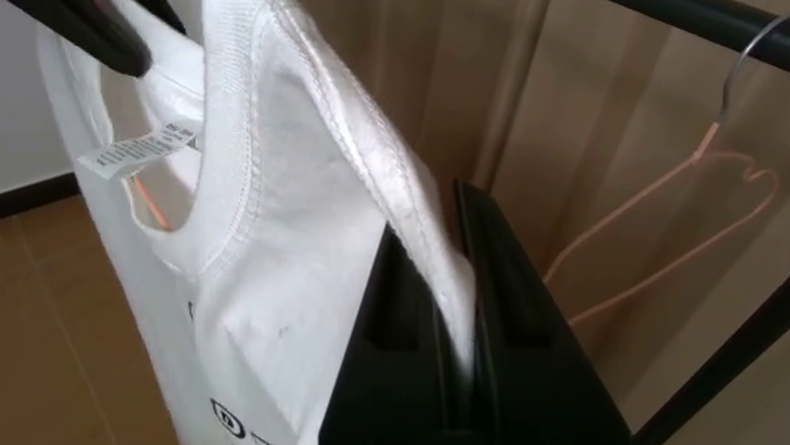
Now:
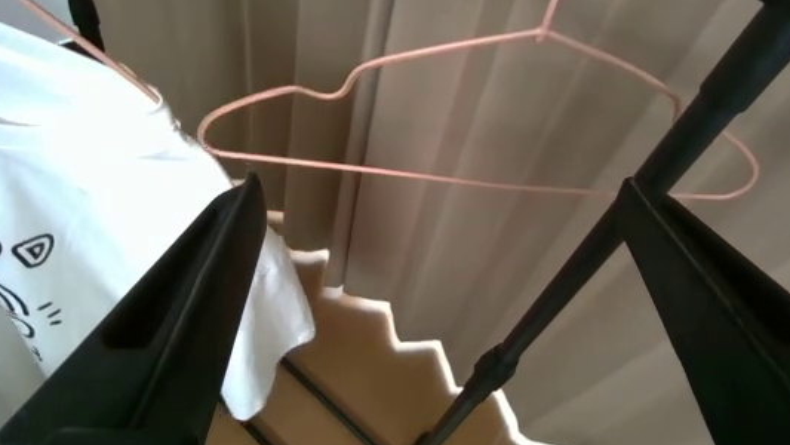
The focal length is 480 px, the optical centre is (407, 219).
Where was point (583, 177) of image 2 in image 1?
[704, 277]
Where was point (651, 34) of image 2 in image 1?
[779, 144]
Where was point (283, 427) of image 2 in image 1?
out of view
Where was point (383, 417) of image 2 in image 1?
out of view
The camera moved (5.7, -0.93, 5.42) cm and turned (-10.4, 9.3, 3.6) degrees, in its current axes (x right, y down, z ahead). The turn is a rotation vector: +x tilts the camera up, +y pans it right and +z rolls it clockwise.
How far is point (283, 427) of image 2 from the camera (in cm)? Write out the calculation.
Same point in image 1: out of view, so can't triangulate
Estimated depth ≈ 109.7 cm
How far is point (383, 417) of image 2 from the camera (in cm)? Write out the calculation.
Same point in image 1: out of view, so can't triangulate
Estimated depth ≈ 115.5 cm
